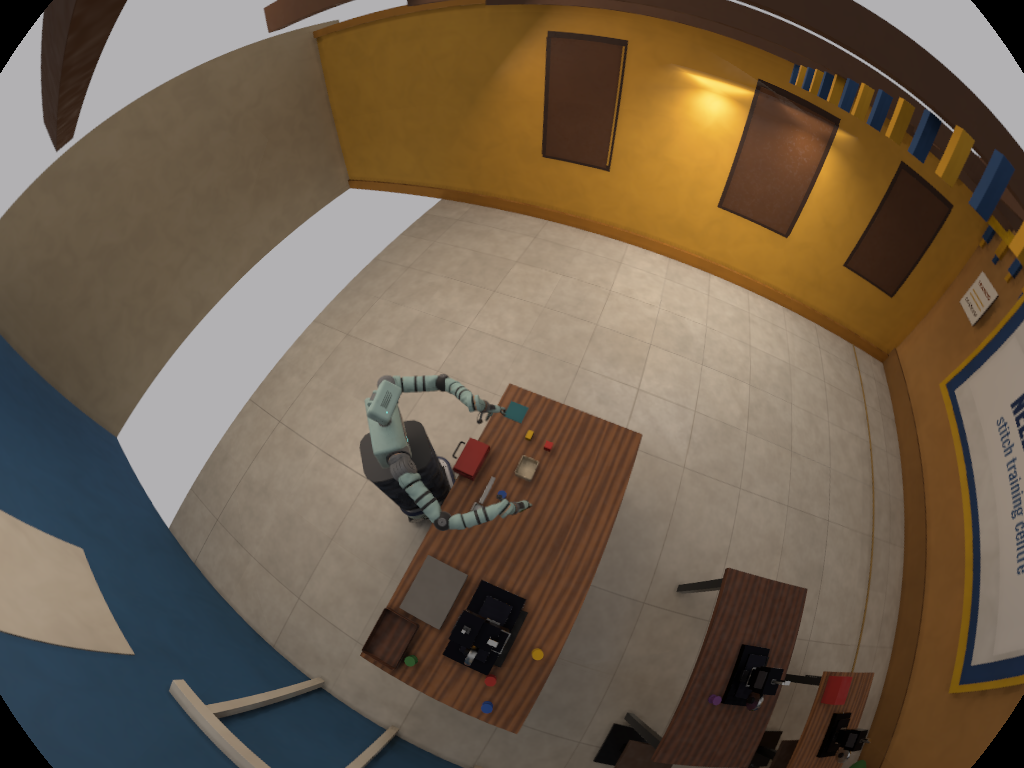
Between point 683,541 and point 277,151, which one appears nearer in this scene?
point 683,541

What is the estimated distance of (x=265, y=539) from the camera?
241.1 cm

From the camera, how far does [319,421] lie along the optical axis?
120.19 inches

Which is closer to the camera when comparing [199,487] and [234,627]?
[234,627]

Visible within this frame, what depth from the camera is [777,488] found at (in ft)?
8.666

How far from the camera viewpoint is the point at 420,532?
8.346 feet

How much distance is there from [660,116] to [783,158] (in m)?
1.464

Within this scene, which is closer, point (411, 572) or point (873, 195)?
point (411, 572)

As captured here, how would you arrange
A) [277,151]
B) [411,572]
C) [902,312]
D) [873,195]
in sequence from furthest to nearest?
[277,151] > [902,312] > [873,195] > [411,572]

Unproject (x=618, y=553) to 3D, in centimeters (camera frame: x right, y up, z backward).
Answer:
(80.6, -128.3, -244.6)

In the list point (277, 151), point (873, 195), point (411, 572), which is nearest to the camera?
point (411, 572)

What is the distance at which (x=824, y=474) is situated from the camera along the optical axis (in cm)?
266.6

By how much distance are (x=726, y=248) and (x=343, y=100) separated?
6210 mm

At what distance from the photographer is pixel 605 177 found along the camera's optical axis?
3926 mm

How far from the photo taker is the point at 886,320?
3.066 m

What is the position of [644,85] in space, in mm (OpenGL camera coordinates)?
(1426, 3212, -2761)

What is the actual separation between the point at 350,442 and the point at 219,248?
12.583ft

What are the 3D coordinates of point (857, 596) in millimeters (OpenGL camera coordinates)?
(3406, -2095, -1917)

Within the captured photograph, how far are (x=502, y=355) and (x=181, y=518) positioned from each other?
12.531 feet

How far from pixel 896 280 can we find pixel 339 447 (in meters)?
6.798

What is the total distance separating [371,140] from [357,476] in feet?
17.239

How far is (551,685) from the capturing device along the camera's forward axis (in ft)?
6.254

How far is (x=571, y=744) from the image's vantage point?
1.621m
